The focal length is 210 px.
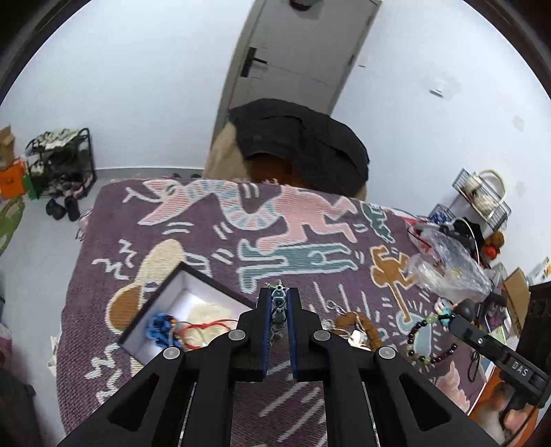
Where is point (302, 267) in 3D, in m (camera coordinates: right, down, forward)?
(0.041, 0.047, 0.344)

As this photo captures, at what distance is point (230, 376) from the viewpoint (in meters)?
0.061

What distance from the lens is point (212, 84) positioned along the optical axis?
1124 mm

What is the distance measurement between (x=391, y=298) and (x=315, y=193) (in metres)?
0.271

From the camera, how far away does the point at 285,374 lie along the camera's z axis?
0.216 meters

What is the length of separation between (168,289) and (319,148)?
0.576 metres

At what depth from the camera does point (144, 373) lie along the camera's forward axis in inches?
2.05

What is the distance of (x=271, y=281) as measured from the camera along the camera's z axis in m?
0.306

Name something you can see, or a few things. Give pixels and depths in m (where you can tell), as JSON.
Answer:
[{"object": "grey-blue bead bracelet", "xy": [278, 305]}, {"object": "patterned purple cloth", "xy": [206, 237], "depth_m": 0.324}, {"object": "open black box", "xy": [186, 311], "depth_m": 0.232}, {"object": "black garment", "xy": [299, 137], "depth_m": 0.573}, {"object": "crumpled clear plastic bag", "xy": [444, 265]}]

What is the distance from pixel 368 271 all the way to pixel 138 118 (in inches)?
65.37

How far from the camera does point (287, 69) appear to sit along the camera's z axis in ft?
3.824

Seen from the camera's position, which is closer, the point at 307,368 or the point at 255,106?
the point at 307,368

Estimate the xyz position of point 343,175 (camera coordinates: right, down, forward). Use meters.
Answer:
(0.207, -0.199, 0.616)

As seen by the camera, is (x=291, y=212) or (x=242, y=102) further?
(x=242, y=102)

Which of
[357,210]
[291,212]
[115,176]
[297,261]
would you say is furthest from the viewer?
[115,176]

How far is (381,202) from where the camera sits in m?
1.152

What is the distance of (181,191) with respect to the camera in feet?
1.147

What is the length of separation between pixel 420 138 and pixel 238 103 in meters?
1.220
